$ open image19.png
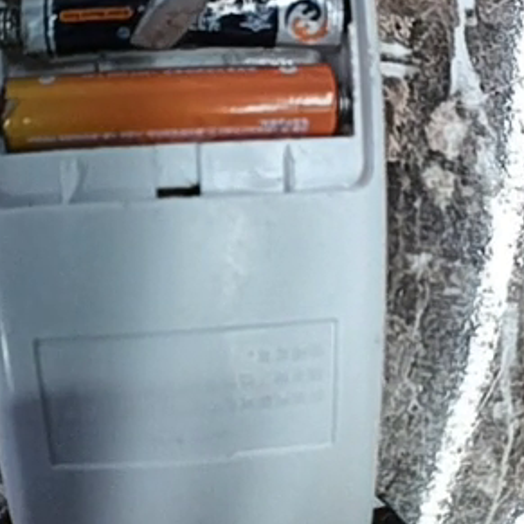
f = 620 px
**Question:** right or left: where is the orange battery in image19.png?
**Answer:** left

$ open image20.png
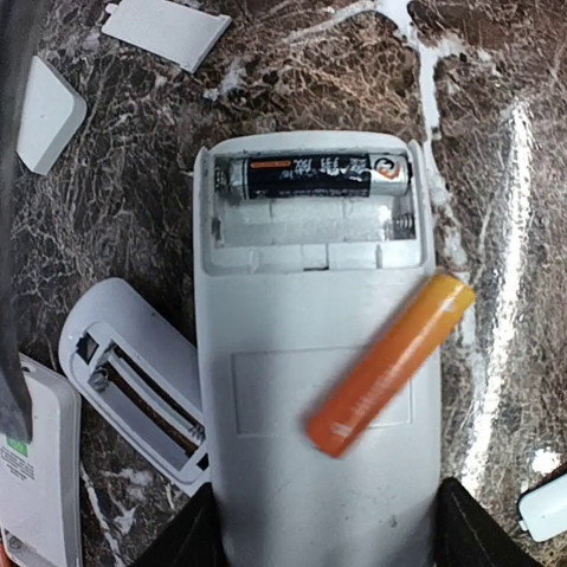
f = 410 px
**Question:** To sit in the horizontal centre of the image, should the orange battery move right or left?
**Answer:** left

